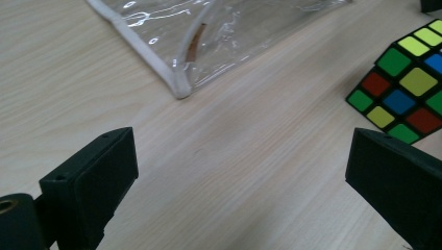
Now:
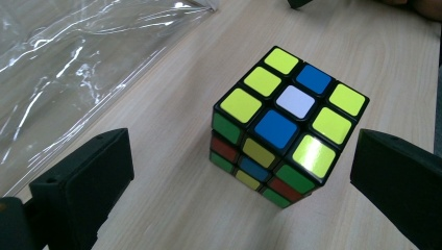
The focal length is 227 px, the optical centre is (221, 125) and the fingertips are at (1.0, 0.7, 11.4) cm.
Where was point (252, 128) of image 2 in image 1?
[422, 60]
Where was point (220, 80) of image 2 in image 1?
[355, 51]
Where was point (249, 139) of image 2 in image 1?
[416, 68]
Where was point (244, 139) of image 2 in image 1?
[410, 69]
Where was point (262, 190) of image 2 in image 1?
[391, 127]
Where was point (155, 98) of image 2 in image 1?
[299, 54]
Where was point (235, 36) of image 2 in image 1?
[368, 23]
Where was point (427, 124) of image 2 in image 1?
out of view
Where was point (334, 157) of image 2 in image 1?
out of view
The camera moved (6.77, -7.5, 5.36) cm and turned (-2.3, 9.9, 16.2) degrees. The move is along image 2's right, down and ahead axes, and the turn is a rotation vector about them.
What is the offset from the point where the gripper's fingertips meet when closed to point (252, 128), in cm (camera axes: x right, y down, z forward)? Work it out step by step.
Same point in image 1: (422, 60)
Lens distortion: small
Corrected for the turn = (422, 60) rotated by (2.3, -9.9, -16.2) degrees = (340, 15)
Parallax in y = 15 − 128 = -113 px
Pixels from centre = 15 − 125 = -110 px
Depth = (focal length × move down − pixels from centre × move ahead) ÷ parallax = (227 × (-7.5) − (-110) × 5.36) ÷ (-113) = (-1702.5 − (-589.6)) ÷ (-113) = -1112.9 ÷ (-113) = 9.8 cm
Right of the camera = (x − centre x) × depth ÷ focal length = (252 − 221) × 9.8 ÷ 227 = 1.3 cm
Down from the camera = (y − centre y) × depth ÷ focal length = (128 − 125) × 9.8 ÷ 227 = 0.1 cm
From the fingertips = (right, down, depth) − fingertips = (1.3, 0.1, 9.8) − (1.0, 0.7, 11.4) = (0.3, -0.6, -1.6) cm
If I closed now, would that point be between the fingertips? maybe
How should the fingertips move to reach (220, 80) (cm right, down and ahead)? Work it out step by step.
Same point in image 1: (355, 51)
Lens distortion: small
Corrected for the turn = (355, 51) rotated by (2.3, -9.9, -16.2) degrees = (284, 19)
Parallax in x = 284 − 220 = 64 px
Pixels from centre = 284 − 221 = 63 px
Depth = (focal length × move right − pixels from centre × move ahead) ÷ parallax = (227 × 6.77 − 63 × 5.36) ÷ 64 = (1536.79 − 337.68) ÷ 64 = 1199.11 ÷ 64 = 18.7 cm
Right of the camera = (x − centre x) × depth ÷ focal length = (220 − 221) × 18.7 ÷ 227 = -0.1 cm
Down from the camera = (y − centre y) × depth ÷ focal length = (80 − 125) × 18.7 ÷ 227 = -3.7 cm
From the fingertips = (right, down, depth) − fingertips = (-0.1, -3.7, 18.7) − (1.0, 0.7, 11.4) = (-1.1, -4.4, 7.3) cm
If I closed now, would that point be between the fingertips? no
